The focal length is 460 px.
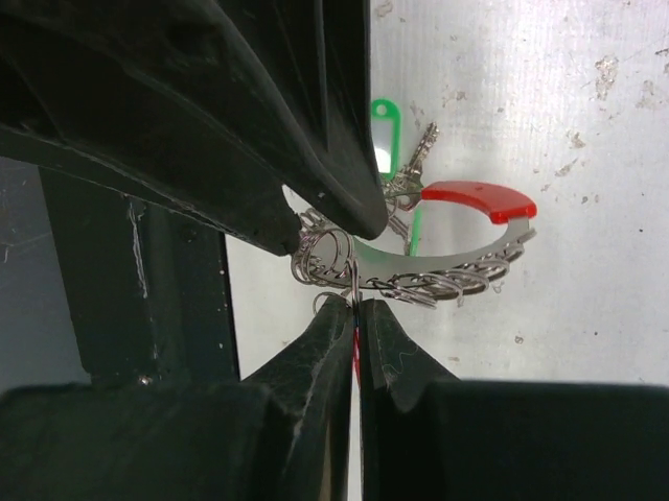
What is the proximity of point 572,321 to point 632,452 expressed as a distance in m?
0.269

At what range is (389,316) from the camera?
118mm

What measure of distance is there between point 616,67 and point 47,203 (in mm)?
375

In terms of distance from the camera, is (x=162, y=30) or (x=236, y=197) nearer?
(x=162, y=30)

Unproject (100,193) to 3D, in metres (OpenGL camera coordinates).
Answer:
(-0.161, 0.039, -0.324)

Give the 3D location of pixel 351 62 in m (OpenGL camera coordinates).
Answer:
(0.005, 0.049, -0.118)

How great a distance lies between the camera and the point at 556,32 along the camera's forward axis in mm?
226

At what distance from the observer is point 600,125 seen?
0.764ft

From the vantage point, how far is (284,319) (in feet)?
1.042

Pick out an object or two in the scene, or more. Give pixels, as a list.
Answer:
- red key tag [354, 350]

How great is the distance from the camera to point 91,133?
0.318 ft

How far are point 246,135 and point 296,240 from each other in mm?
63

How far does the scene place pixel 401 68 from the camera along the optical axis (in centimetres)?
25.1

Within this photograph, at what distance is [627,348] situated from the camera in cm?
26.2

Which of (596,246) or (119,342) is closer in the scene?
(596,246)

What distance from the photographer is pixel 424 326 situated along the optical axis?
0.292m

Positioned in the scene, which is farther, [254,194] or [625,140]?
[625,140]
